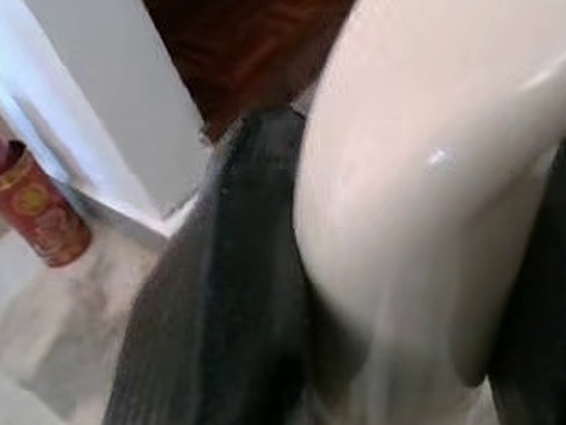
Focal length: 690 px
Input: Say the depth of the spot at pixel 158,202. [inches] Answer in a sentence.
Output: Seen from the camera, the spot at pixel 158,202 lies at a depth of 40.6 in.
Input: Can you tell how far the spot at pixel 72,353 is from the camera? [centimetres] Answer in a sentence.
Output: The spot at pixel 72,353 sits 107.7 cm from the camera.
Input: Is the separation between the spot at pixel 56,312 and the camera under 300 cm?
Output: Yes.
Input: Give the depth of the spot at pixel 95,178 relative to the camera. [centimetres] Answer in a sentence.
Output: The range from the camera to the spot at pixel 95,178 is 111.7 cm.
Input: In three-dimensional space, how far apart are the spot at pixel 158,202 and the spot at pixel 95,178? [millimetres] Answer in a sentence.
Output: The distance of the spot at pixel 158,202 from the spot at pixel 95,178 is about 152 mm.
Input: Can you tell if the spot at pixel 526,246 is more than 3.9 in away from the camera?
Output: No.
